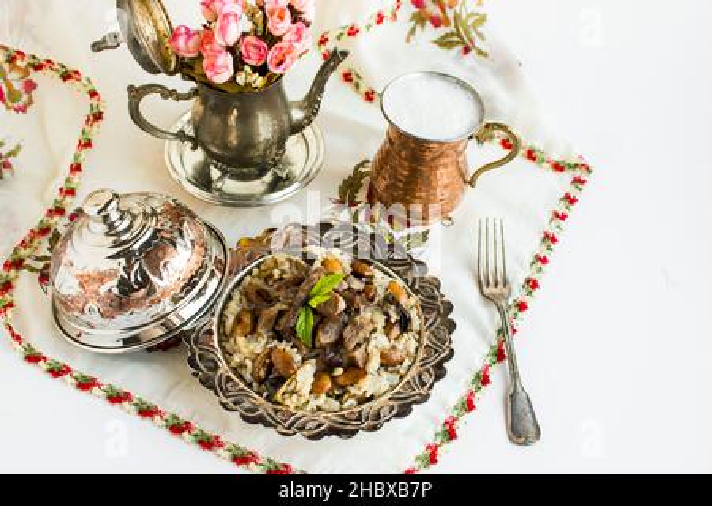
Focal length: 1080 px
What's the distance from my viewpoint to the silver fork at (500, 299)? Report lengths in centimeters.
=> 78.2 cm.
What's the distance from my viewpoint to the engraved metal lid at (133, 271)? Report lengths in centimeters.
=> 71.2 cm.
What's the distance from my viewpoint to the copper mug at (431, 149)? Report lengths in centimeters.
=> 77.1 cm.
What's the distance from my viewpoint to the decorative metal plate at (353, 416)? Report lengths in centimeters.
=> 68.9 cm.
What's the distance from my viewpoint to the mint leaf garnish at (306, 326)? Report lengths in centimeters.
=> 70.6 cm.
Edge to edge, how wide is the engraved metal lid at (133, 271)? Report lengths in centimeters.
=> 12.2 cm.
